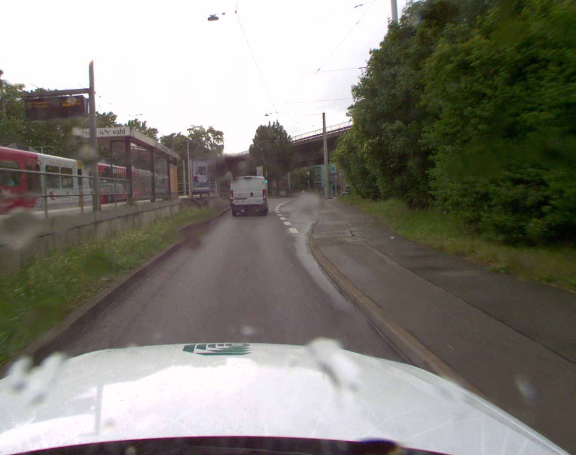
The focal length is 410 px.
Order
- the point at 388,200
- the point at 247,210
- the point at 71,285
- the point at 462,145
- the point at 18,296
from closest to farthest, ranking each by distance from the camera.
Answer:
the point at 18,296, the point at 71,285, the point at 462,145, the point at 388,200, the point at 247,210

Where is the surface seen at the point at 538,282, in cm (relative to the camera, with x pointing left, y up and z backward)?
(-313, -67, -611)

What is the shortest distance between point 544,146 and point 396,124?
21.8 ft

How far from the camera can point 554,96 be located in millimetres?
5912

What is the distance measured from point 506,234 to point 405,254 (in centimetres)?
171

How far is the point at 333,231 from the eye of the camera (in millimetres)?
13011

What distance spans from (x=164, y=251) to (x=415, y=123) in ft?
27.5

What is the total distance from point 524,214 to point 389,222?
651 cm

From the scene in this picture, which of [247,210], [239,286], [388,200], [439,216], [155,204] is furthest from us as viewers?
[247,210]

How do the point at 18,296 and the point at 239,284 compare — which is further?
the point at 239,284

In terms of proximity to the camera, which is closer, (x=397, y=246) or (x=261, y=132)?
(x=397, y=246)

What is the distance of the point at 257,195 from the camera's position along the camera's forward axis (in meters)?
22.4

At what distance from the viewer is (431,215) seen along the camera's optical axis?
13.1 metres

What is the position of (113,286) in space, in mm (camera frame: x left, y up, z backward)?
(2546, -855, -5635)

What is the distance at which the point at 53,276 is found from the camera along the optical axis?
5.10 meters

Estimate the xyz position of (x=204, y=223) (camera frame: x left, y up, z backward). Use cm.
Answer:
(352, 14, -1632)

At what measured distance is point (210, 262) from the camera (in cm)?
853

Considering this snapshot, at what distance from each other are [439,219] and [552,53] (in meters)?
5.80

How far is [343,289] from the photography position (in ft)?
21.0

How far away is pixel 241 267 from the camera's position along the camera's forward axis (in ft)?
26.2

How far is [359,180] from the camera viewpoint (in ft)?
89.3

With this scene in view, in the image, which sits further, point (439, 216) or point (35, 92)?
point (439, 216)

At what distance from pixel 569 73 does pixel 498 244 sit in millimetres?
3180
